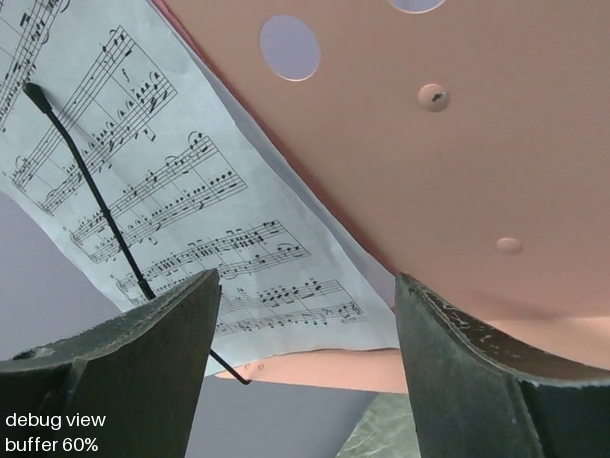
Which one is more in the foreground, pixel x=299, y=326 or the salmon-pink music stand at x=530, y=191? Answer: salmon-pink music stand at x=530, y=191
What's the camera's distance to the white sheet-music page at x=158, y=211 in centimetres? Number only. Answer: 20.3
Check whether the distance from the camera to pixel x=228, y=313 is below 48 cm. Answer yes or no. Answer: yes
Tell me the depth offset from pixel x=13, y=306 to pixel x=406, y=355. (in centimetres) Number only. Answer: -23.6
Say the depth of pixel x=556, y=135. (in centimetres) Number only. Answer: 11.0
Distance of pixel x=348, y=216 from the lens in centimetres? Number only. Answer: 16.1
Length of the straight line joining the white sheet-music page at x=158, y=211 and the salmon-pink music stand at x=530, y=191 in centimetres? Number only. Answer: 16.2
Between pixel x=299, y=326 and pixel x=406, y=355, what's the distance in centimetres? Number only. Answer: 10.0
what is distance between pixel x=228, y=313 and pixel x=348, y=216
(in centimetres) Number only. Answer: 11.1
